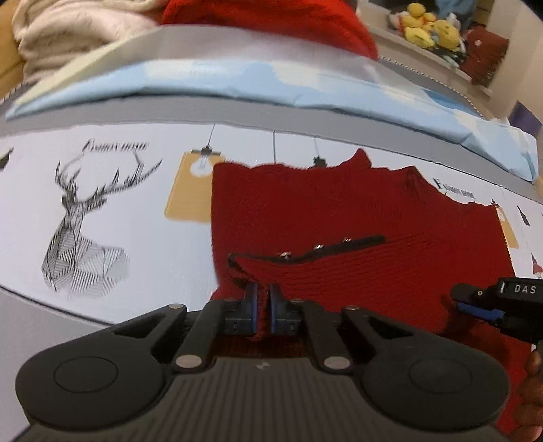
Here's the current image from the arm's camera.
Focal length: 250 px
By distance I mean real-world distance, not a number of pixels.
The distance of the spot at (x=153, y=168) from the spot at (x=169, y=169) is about 24mm.
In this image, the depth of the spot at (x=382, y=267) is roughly 230mm.
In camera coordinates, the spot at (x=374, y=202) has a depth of 290mm.
